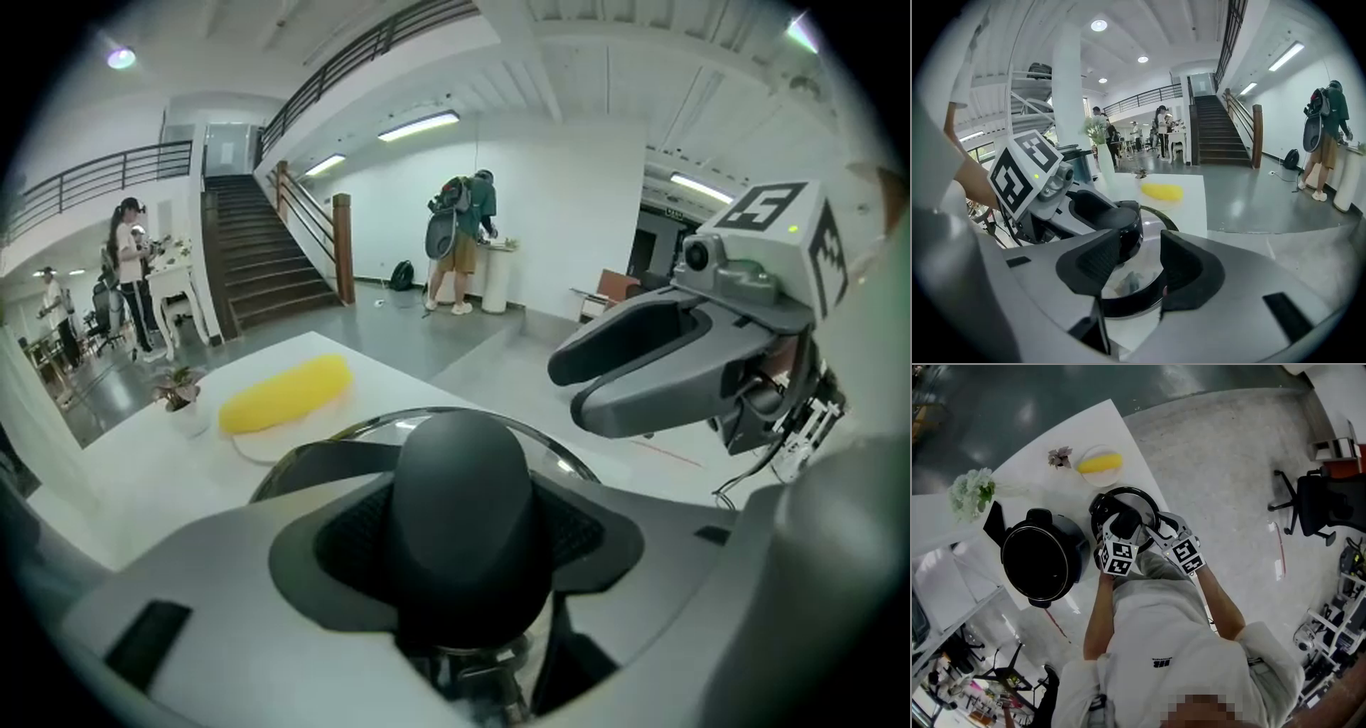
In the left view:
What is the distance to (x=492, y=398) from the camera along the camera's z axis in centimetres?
155.8

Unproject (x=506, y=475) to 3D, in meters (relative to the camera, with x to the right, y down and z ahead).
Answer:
(0.023, 0.052, 0.095)

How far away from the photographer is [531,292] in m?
2.541

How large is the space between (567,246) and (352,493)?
2.822 meters

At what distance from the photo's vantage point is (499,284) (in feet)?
7.493

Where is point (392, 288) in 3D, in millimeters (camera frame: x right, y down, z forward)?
(-1059, -1282, 3258)

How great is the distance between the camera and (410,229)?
2966mm

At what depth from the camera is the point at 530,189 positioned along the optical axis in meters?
2.035

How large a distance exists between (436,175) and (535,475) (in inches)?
142.32

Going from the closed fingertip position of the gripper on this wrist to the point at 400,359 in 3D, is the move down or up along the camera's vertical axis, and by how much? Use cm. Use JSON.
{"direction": "up", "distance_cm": 11.0}

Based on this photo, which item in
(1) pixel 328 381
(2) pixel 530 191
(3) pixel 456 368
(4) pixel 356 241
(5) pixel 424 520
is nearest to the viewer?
(5) pixel 424 520

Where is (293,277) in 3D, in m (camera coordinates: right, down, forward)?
(-2.036, -1.123, 2.150)

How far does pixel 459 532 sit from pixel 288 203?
176.51 inches

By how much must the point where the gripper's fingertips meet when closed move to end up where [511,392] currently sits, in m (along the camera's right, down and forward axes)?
(0.404, 0.144, 1.513)

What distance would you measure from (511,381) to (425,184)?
119.50 inches

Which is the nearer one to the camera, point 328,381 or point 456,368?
point 328,381

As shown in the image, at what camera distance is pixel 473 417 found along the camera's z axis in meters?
0.116

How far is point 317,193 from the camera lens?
354.7cm

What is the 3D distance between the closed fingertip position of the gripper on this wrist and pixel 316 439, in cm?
17.8

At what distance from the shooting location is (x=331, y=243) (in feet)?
7.642

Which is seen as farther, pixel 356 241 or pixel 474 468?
pixel 356 241

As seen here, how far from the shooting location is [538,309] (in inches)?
101.67

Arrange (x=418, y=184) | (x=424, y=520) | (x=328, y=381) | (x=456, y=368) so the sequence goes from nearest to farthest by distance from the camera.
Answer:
(x=424, y=520) < (x=328, y=381) < (x=456, y=368) < (x=418, y=184)

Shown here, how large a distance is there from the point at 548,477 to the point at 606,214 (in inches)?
113.07

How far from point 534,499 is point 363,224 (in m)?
4.574

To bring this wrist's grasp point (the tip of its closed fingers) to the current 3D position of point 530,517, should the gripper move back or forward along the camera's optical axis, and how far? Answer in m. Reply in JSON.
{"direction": "back", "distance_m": 0.026}

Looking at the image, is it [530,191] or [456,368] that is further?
[530,191]
